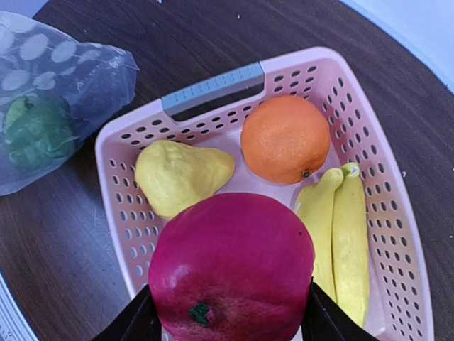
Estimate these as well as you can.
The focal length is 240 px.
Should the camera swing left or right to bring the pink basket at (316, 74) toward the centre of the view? right
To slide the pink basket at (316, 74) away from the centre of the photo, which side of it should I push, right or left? left
